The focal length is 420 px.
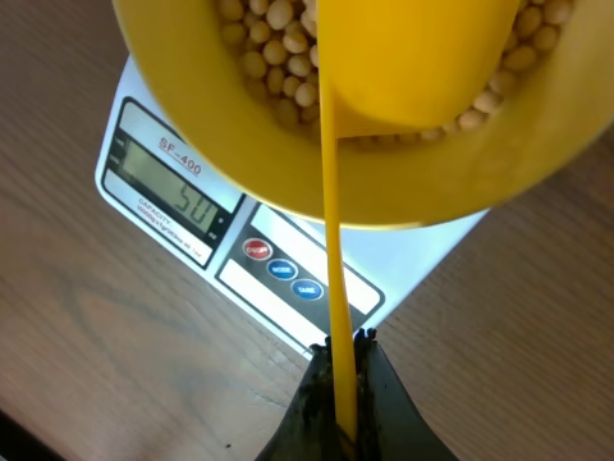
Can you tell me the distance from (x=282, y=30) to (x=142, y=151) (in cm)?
10.0

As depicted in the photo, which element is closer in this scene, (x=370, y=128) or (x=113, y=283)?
(x=370, y=128)

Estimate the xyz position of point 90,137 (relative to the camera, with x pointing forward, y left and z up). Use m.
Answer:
(0.224, 0.113, 0.049)

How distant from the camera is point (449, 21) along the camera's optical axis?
0.099 meters

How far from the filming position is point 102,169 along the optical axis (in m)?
0.207

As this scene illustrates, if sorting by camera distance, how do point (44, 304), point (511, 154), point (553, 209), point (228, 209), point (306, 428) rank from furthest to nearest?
point (44, 304) > point (228, 209) > point (553, 209) > point (511, 154) > point (306, 428)

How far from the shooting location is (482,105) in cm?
11.2

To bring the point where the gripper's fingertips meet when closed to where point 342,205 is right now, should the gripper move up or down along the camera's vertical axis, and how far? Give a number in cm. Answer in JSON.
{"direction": "up", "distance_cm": 4.1}

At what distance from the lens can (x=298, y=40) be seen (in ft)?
0.386

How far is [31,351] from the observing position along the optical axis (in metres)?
0.306

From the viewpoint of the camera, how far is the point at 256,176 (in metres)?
0.108

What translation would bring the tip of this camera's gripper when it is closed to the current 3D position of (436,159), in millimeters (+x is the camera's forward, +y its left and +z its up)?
(16, -29, 54)

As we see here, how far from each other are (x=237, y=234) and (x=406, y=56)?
0.114 metres

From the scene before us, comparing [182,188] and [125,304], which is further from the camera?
[125,304]

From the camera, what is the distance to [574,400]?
0.594 feet

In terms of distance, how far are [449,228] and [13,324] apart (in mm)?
305

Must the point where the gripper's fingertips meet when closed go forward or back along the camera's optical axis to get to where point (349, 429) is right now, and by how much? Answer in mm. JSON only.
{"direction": "back", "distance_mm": 32}

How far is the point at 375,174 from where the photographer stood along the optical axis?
0.374 ft

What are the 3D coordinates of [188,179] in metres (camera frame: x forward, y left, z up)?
(0.188, 0.052, 0.022)

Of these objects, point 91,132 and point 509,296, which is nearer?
point 509,296

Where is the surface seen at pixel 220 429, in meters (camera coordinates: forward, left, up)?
(0.268, 0.054, -0.127)

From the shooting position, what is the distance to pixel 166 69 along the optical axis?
0.354 feet

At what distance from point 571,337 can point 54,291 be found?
0.295 metres

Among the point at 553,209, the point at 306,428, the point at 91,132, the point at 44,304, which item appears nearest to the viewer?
the point at 306,428

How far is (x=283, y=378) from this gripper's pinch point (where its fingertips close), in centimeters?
15.0

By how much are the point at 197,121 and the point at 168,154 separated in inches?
3.30

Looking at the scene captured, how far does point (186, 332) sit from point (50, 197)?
0.361ft
